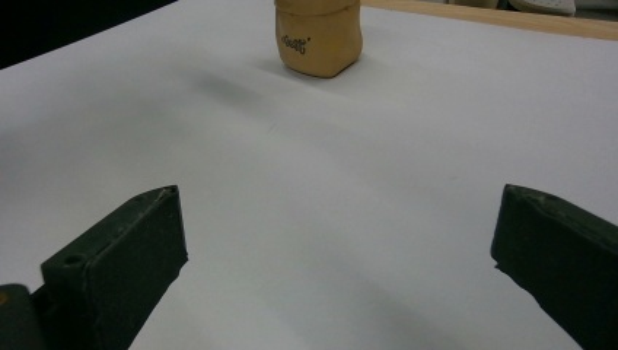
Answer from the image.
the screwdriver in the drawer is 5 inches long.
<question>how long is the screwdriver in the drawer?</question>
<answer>the screwdriver in the drawer is 5 inches long.</answer>
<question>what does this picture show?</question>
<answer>a mostly bare white surface with a tan container with dark writing near the far side, seen between two dark gripper jaws.</answer>
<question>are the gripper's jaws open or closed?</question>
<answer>open</answer>
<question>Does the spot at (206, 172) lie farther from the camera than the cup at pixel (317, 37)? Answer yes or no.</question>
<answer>no</answer>
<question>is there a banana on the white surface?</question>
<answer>no, there isn't</answer>
